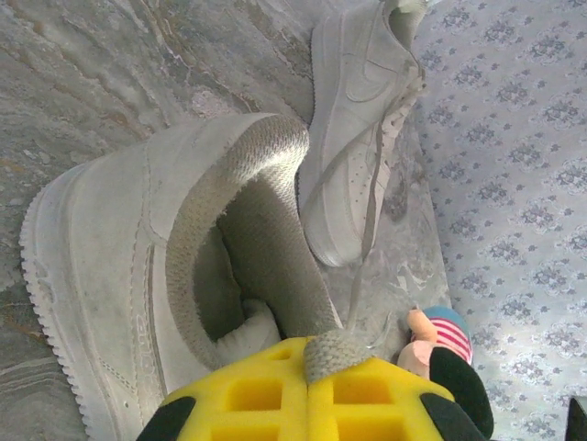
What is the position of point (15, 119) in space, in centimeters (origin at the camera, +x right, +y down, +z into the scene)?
(-12.4, -4.4, 15.5)

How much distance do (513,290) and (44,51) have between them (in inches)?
30.70

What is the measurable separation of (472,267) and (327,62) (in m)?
0.547

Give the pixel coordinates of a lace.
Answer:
(335, 347)

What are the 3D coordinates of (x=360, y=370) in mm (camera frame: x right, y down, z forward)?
(13, 30, 72)

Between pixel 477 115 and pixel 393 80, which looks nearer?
pixel 393 80

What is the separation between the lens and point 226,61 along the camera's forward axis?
0.274 metres

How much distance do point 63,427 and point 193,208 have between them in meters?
0.128

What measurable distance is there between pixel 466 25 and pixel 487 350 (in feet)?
2.117

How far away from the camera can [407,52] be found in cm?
32.4

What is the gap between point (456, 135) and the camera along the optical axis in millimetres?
720

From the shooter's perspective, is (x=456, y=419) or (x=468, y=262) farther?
(x=468, y=262)

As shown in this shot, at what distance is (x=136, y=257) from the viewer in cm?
10.6

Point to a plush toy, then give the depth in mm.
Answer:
[440,335], 434 mm

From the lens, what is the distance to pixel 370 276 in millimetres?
415

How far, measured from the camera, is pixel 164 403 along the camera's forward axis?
6.2 centimetres

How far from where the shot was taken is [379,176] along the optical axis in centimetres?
30.6

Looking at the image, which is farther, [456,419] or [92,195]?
[92,195]

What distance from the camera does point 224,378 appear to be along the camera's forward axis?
7.0 cm
